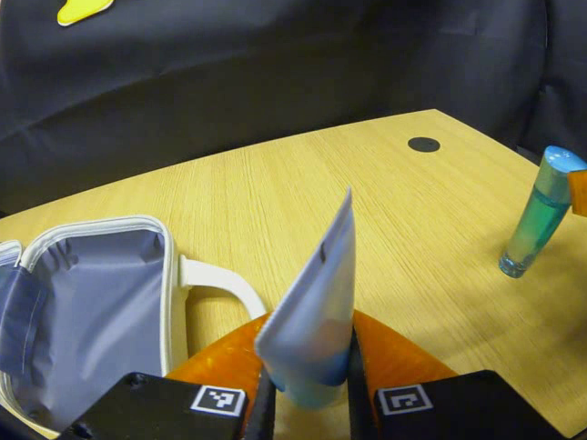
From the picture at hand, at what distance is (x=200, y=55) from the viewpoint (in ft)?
1.201

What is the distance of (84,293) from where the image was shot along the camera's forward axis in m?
0.264

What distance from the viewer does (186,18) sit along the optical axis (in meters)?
0.318

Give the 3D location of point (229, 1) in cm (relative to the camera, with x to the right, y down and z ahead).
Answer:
(-10.7, -36.8, 31.3)

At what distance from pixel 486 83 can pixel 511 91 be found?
0.252ft

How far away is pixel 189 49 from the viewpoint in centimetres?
35.5

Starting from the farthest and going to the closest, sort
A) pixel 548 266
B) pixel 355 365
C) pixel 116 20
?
pixel 116 20 → pixel 548 266 → pixel 355 365

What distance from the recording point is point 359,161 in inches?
16.30

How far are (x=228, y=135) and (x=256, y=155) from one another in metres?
0.068

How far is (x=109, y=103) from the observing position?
37.9 centimetres

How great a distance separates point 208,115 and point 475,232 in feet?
1.438

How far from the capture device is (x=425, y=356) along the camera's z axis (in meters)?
0.092

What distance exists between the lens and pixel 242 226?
1.117 ft

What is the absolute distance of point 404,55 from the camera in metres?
0.429

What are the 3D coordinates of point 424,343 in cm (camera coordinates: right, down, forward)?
(10.1, 11.5, 19.7)

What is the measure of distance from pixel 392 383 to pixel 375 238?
0.225 metres

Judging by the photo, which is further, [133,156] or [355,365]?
[133,156]

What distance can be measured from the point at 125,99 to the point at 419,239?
1.603 feet

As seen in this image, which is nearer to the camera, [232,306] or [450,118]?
[232,306]

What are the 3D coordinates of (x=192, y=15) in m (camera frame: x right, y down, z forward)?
(-0.163, -0.343, 0.316)

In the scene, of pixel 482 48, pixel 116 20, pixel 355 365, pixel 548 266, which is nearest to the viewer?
pixel 355 365

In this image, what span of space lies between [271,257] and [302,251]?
3.3 centimetres

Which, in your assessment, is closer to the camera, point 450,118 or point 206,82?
point 206,82
